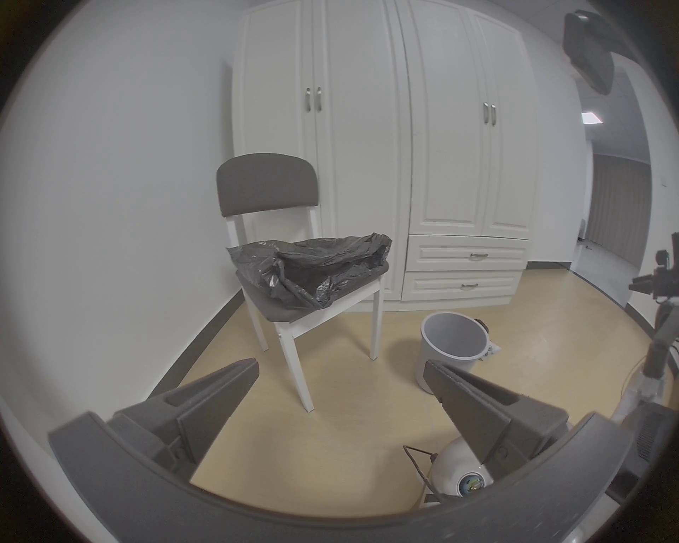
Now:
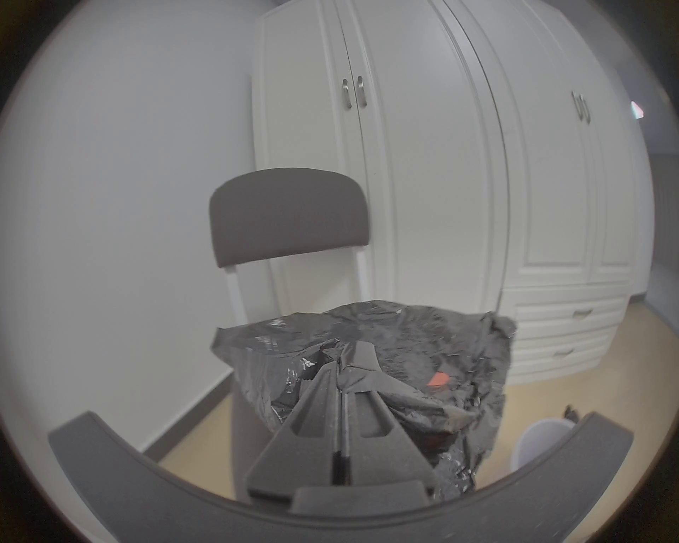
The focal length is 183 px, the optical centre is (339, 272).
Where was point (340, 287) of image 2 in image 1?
[298, 237]
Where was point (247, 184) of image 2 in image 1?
[242, 163]
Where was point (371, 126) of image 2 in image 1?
[323, 125]
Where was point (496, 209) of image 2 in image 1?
[403, 183]
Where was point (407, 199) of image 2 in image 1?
[343, 176]
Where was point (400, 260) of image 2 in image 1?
[339, 216]
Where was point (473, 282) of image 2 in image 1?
[388, 230]
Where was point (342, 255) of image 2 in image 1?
[300, 213]
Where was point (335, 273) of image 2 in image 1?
[294, 227]
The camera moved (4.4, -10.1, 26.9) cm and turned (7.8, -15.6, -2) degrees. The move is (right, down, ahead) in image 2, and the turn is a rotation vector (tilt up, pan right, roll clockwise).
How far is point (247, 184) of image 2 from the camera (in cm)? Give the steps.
Match in image 1: (242, 163)
Lens distortion: too large to triangulate
Depth by eye ~ 34.7 cm
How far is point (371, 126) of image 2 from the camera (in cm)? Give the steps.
Match in image 1: (323, 125)
Lens distortion: too large to triangulate
Depth by eye ~ 43.1 cm
